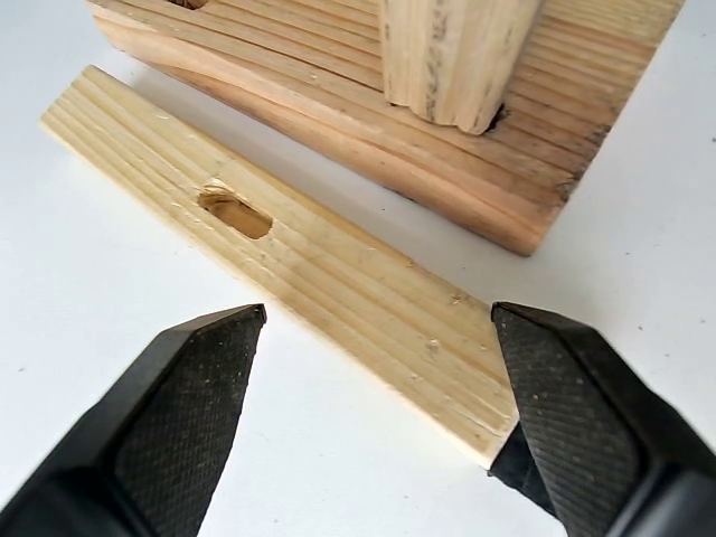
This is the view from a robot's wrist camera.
In this image, the depth of the slotted bar @ column 335, row 281 is roughly 4.2 inches.
The z-distance from the camera to the spot at column 208, row 339 is 2.8 inches.
From the lens, the spot at column 374, row 145 is about 4.9 inches away.
Measured from the camera, the spot at column 646, row 356 is 4.4 inches away.
The spot at column 599, row 101 lies at roughly 4.3 inches from the camera.
